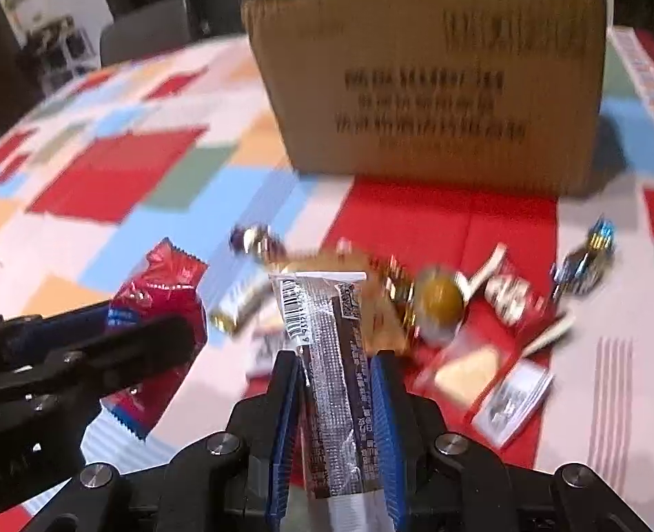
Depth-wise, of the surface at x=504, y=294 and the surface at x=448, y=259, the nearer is the surface at x=504, y=294.
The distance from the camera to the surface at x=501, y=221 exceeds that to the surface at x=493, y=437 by four inches.
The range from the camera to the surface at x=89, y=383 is four inches.
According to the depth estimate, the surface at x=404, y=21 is eight inches from the camera.
